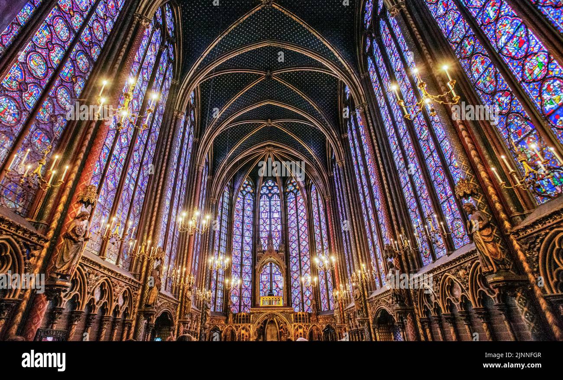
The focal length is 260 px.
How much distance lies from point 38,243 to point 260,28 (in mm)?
17052

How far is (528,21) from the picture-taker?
596cm

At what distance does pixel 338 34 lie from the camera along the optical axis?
1708cm

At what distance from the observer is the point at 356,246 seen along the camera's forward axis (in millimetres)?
17969

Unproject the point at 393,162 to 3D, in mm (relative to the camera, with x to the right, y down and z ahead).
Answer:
(5682, -1385, 13344)

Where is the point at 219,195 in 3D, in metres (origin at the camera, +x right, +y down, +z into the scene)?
(-6.53, 0.55, 27.64)

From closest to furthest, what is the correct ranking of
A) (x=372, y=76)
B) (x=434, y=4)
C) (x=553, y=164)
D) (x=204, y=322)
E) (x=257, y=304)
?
(x=553, y=164)
(x=434, y=4)
(x=372, y=76)
(x=204, y=322)
(x=257, y=304)

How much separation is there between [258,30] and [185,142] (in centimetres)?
903

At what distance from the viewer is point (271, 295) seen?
24.2m

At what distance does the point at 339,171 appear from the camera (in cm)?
2230

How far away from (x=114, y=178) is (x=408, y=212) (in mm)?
12584

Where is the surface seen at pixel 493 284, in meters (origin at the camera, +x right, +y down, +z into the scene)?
(4.77, 2.12, 5.90)

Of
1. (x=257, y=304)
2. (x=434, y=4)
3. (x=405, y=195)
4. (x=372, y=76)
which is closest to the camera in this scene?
(x=434, y=4)

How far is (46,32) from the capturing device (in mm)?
6895

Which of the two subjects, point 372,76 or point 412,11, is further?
point 372,76

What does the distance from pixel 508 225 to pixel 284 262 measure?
75.2 feet

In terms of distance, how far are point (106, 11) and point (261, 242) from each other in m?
23.9

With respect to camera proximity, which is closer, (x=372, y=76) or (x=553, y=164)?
(x=553, y=164)

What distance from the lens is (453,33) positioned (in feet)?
28.9

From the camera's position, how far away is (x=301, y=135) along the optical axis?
26812mm

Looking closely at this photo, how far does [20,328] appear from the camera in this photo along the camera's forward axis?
17.7ft

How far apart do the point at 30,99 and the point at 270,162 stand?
25781 mm

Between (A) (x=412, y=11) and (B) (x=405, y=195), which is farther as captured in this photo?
(B) (x=405, y=195)
